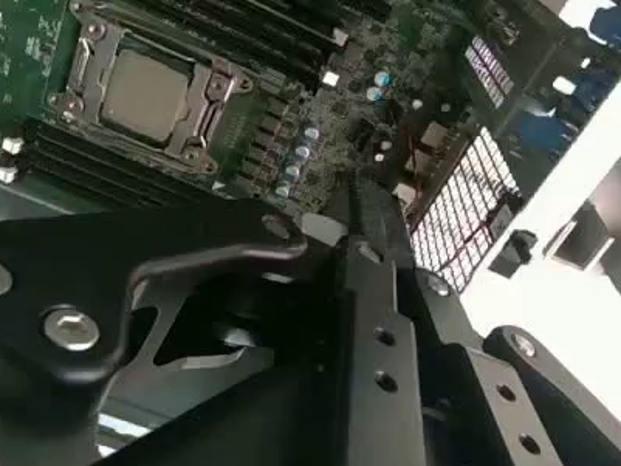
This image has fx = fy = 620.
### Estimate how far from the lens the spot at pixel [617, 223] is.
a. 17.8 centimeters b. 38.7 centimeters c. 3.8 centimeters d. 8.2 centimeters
b

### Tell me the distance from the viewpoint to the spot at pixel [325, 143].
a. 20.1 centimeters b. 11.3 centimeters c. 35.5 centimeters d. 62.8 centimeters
c

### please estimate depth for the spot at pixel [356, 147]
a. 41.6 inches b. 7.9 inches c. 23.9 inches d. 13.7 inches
d

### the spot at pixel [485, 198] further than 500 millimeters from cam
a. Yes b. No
b

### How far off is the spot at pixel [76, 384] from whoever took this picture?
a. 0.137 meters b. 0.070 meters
b

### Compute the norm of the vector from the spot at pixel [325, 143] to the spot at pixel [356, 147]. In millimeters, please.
19 millimeters

